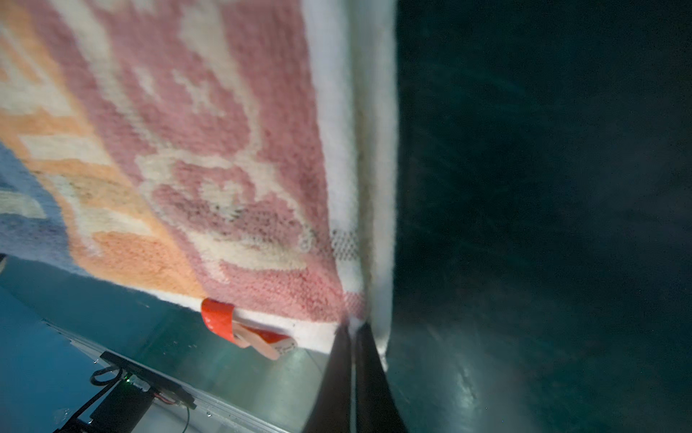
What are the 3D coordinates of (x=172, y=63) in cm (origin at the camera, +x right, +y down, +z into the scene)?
(-3.5, -2.6, 4.8)

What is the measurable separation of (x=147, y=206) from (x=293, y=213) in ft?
0.181

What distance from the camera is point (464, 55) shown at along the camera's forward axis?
0.133 feet

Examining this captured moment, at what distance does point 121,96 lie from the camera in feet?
0.180

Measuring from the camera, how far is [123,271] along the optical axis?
11.7 cm

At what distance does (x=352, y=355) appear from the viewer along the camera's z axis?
0.081 m

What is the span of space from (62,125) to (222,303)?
78 millimetres

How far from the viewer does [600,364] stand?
0.068 meters

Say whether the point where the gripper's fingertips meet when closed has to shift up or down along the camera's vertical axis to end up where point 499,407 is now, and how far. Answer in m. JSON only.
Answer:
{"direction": "down", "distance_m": 0.027}

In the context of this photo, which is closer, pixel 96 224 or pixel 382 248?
pixel 382 248

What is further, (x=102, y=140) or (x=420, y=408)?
(x=420, y=408)

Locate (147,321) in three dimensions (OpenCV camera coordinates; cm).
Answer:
(-16.2, 9.0, 19.6)

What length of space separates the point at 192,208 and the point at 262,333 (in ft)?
0.212

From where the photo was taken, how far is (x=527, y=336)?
0.071 metres

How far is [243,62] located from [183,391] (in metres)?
0.483

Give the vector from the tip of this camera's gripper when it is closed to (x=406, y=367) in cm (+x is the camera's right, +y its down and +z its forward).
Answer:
(2.7, 1.6, 1.0)

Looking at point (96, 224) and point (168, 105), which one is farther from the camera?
point (96, 224)

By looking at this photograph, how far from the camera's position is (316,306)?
0.085 m

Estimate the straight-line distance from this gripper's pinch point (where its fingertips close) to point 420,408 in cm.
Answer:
6.8

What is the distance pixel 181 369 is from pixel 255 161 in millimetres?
323

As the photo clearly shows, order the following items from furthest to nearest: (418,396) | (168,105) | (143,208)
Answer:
(418,396) > (143,208) > (168,105)

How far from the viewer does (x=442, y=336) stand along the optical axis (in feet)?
0.278

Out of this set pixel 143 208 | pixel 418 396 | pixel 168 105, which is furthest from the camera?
pixel 418 396

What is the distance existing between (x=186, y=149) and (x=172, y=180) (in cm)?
1.5

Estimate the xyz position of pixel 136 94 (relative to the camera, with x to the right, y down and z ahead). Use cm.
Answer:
(-4.7, -2.2, 5.3)

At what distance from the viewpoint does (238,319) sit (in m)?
0.111

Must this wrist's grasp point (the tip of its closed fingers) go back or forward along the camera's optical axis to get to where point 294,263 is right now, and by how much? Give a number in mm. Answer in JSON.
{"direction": "back", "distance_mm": 18}
